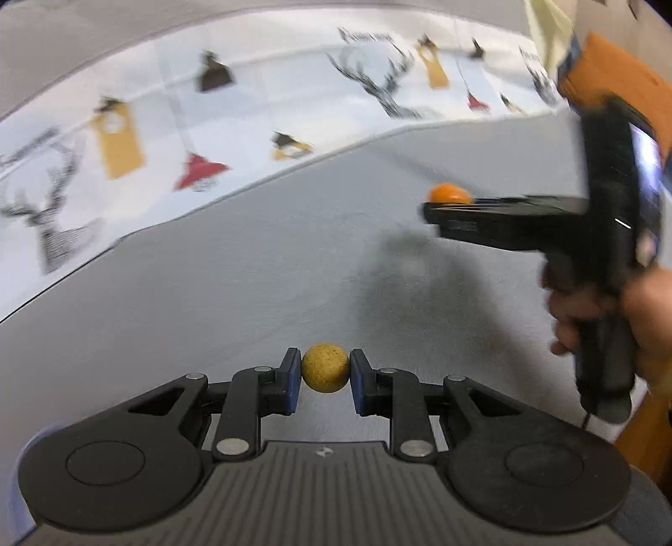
| the spot at pixel [137, 374] camera distance (millimetres) | 230 |
| the spot at pixel [366, 391] depth from viewpoint (millimetres) | 96 |
| the spot at pixel [402, 434] depth (from camera) (millimetres) | 64 |
| the spot at pixel [137, 374] → the spot at pixel [258, 35] length (millimetres) | 490 |
| closer to camera (the spot at pixel [305, 370] vs the spot at pixel [360, 223]) | spot at pixel [305, 370] |
| the spot at pixel [558, 179] camera depth (millimetres) | 401 |
| spatial distance the spot at pixel [366, 391] to the spot at pixel [402, 434] (millimetres) | 32 |
